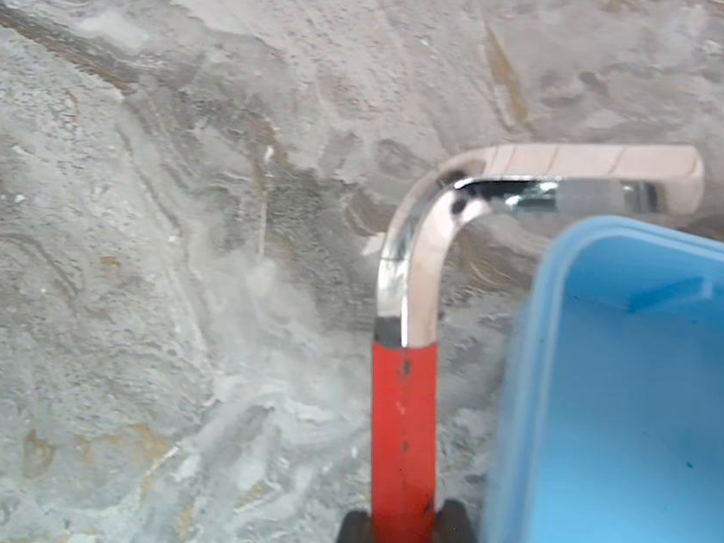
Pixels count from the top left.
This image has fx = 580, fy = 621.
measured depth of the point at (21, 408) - 25 cm
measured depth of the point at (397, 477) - 9 cm
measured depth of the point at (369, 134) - 26 cm
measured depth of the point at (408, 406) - 9 cm
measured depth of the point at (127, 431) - 25 cm
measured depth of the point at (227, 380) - 25 cm
